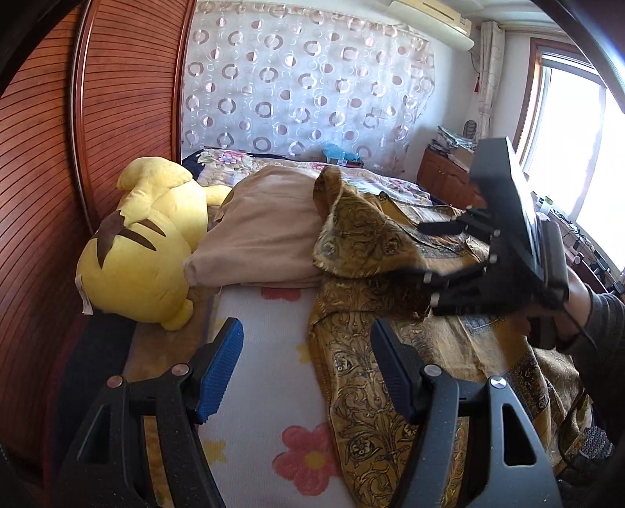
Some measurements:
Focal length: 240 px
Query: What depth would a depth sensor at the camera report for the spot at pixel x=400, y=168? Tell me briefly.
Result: Depth: 210.2 centimetres.
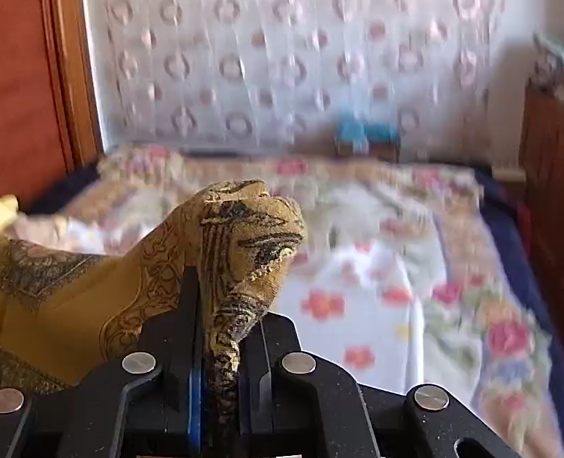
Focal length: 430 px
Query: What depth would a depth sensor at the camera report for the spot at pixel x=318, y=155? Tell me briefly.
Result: Depth: 230.9 centimetres.
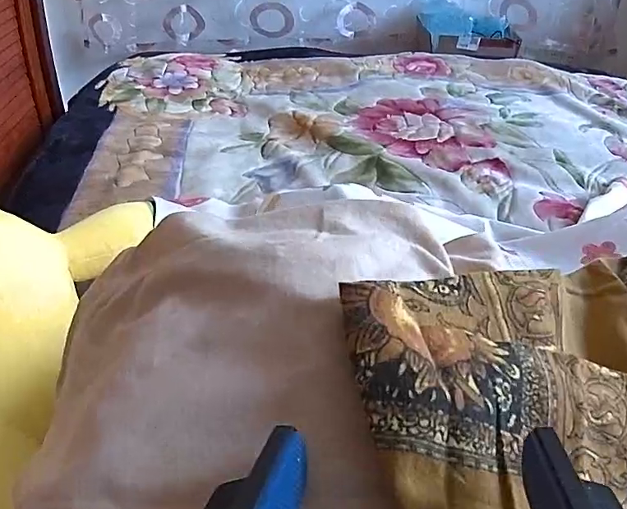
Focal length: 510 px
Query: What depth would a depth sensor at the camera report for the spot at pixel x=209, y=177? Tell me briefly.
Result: Depth: 74.9 centimetres.
